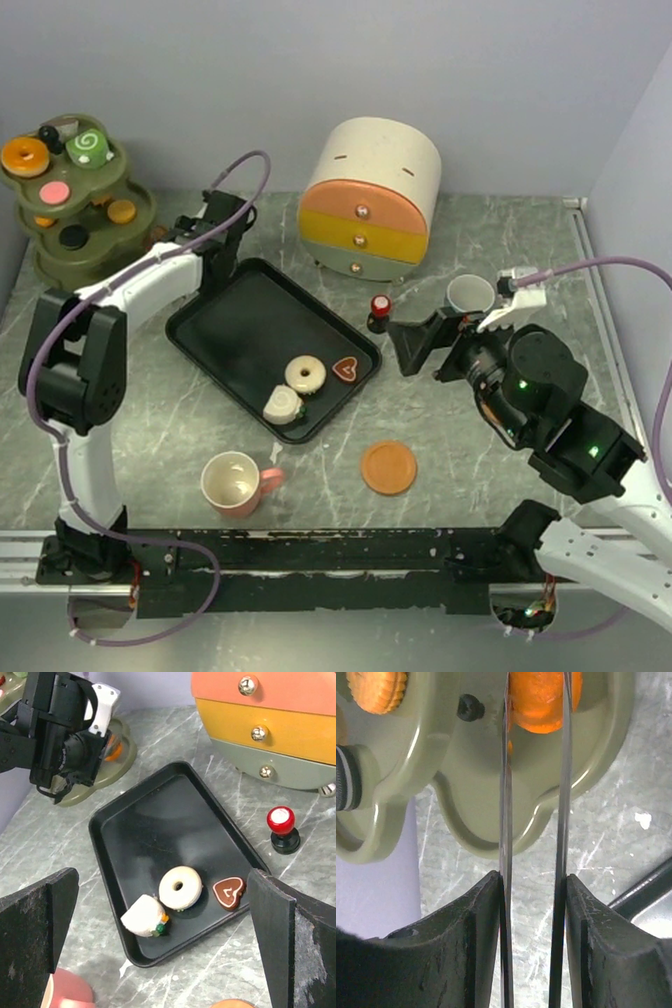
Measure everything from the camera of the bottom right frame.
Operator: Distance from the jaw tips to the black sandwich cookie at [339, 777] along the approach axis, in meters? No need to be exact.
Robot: about 0.07 meters
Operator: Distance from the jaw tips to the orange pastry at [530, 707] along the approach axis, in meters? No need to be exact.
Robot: about 0.07 meters
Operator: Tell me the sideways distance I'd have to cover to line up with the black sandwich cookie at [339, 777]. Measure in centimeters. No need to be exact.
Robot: left 13 centimeters
